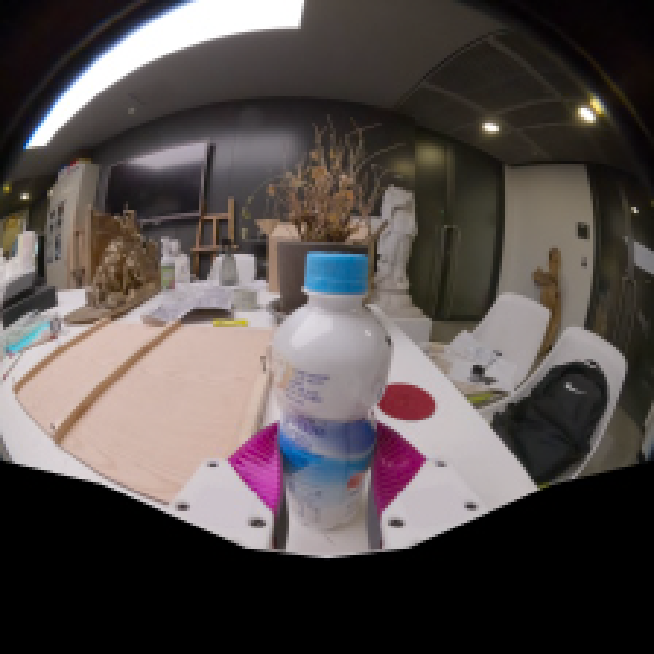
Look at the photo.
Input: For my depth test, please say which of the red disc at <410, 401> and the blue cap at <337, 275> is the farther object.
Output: I'd go with the red disc.
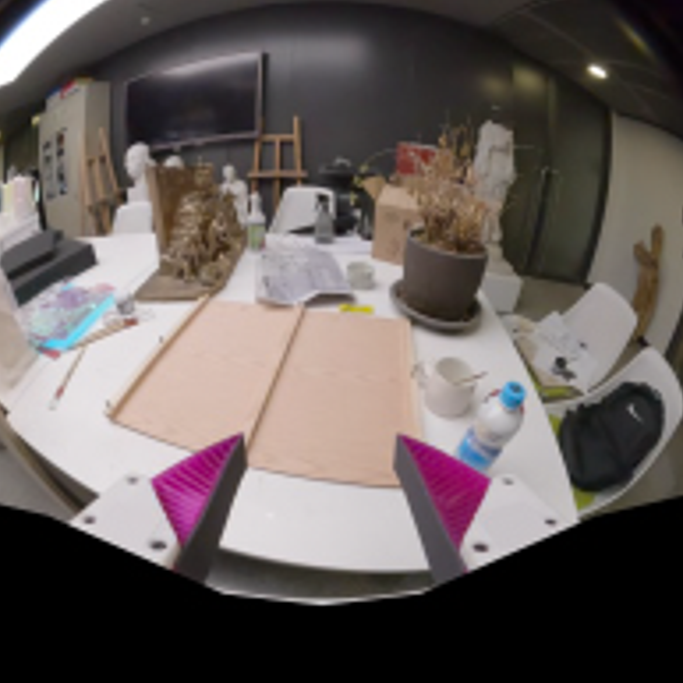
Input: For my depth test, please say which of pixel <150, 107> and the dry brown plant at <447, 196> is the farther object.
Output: I'd go with pixel <150, 107>.
